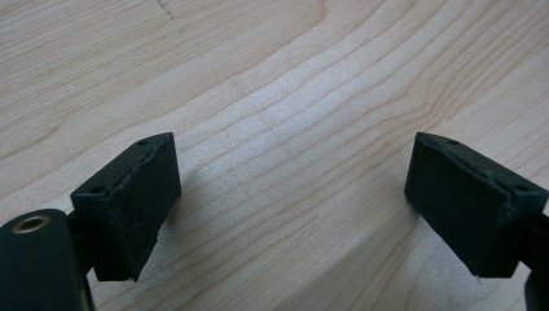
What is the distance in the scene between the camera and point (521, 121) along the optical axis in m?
0.117

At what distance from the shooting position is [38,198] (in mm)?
100

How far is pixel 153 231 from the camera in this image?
0.251ft

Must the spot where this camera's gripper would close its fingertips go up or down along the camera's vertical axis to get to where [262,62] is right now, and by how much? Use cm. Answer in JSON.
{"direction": "up", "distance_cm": 4.4}

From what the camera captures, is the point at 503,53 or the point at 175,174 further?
the point at 503,53

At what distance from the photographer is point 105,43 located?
13.0cm

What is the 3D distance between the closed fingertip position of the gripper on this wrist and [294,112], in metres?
0.021

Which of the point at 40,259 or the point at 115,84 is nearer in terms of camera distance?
the point at 40,259

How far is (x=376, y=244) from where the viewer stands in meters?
0.096

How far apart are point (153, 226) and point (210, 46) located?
0.088 metres

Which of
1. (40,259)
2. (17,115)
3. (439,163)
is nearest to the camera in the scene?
(40,259)

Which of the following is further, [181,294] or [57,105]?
[57,105]

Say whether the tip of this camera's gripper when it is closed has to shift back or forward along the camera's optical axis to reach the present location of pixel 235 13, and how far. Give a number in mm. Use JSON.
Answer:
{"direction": "forward", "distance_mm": 27}

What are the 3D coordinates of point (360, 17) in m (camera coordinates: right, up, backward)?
(0.043, 0.069, -0.140)

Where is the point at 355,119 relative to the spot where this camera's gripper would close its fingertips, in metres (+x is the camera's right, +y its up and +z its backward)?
(0.023, 0.017, -0.004)

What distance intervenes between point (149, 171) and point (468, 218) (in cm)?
8.4

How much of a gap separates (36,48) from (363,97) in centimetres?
14.9

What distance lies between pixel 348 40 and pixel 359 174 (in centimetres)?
6.7

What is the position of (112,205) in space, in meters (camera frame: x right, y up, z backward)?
(-0.035, -0.011, -0.060)

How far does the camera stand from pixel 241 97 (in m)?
0.119

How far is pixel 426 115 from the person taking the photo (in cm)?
11.7

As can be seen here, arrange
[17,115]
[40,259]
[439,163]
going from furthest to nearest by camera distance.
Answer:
[17,115]
[439,163]
[40,259]

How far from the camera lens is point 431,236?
0.098 m

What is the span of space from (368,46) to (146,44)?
10.4 centimetres

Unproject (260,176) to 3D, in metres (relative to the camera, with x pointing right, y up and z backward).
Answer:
(-0.005, -0.008, -0.105)

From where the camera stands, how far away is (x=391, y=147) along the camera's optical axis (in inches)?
4.37
